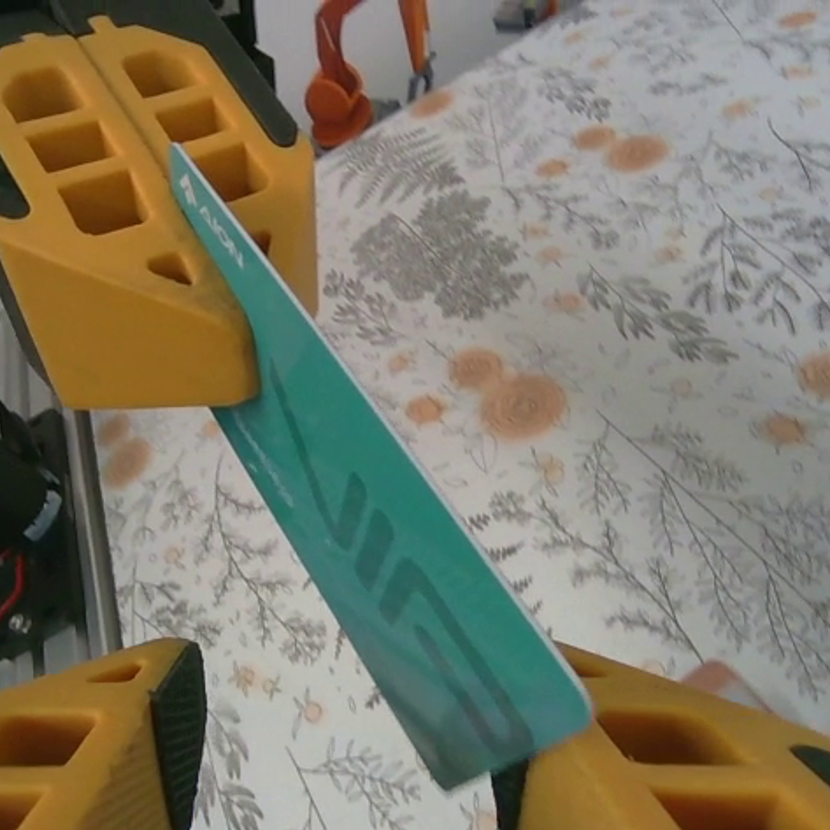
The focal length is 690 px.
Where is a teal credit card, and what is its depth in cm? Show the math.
Pixel: (374, 544)
Edges: (170, 180), (524, 759)
Apparent size = √((524 - 170)² + (759 - 180)²) = 679 px
Actual size ≈ 8.7 cm
Distance from the camera = focal length × actual size / apparent size = 690 × 8.7 / 679 = 8.8 cm
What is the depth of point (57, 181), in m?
0.098
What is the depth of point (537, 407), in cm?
36.9
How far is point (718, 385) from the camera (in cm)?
33.6
